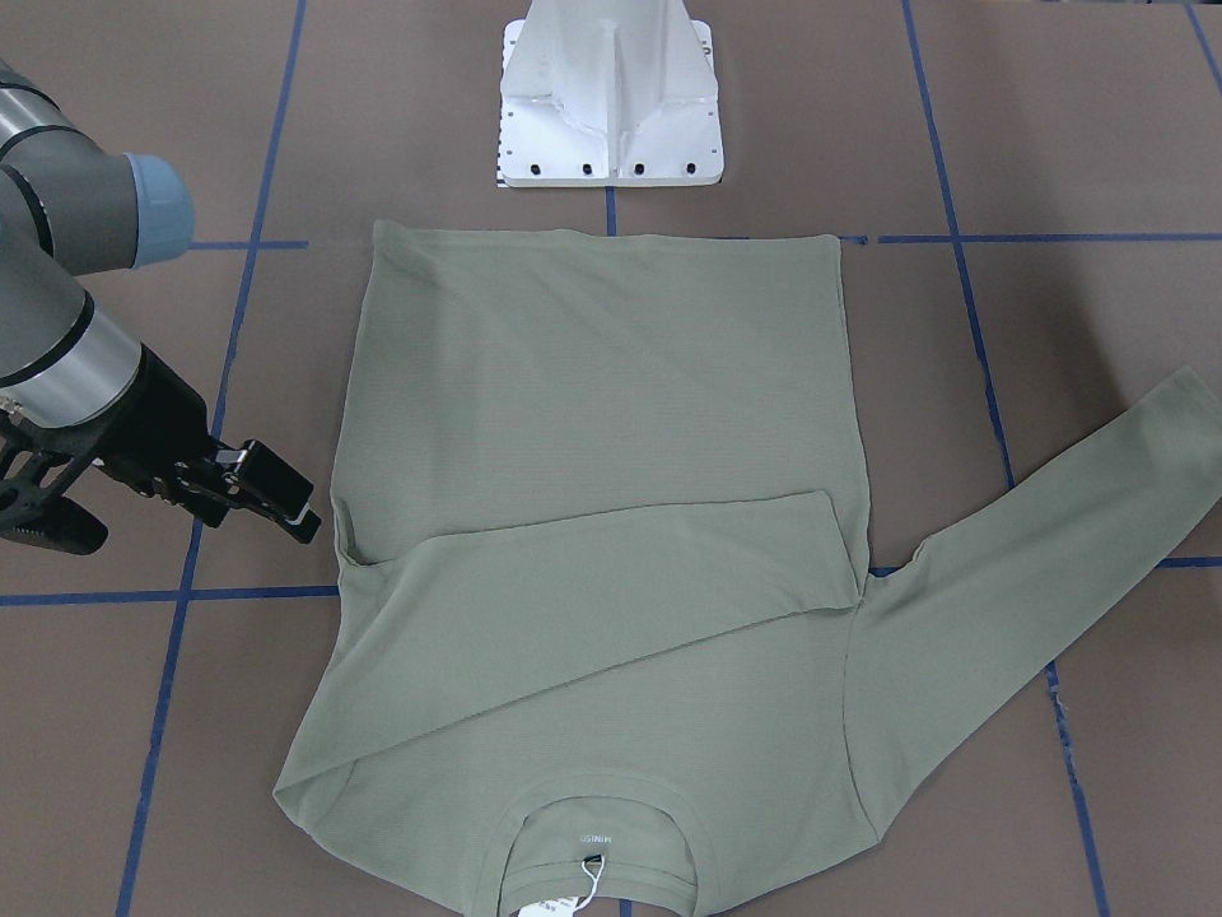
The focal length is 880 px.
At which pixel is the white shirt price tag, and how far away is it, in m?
(555, 906), 0.714 m
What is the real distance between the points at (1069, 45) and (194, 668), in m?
1.273
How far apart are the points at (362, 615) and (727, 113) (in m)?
0.722
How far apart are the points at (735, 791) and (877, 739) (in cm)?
13.5
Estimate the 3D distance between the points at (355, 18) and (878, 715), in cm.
104.7
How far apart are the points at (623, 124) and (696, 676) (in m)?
0.621
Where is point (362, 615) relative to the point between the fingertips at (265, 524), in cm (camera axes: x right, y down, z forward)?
2.8, 9.1, 12.7
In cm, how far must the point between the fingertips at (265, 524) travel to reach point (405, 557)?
17.7
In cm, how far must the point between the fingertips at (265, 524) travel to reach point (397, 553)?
17.8
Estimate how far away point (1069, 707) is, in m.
0.806
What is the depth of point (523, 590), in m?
0.821
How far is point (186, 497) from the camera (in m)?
0.651
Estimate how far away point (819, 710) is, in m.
0.787
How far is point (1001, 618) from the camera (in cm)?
83.5
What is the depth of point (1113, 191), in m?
1.066
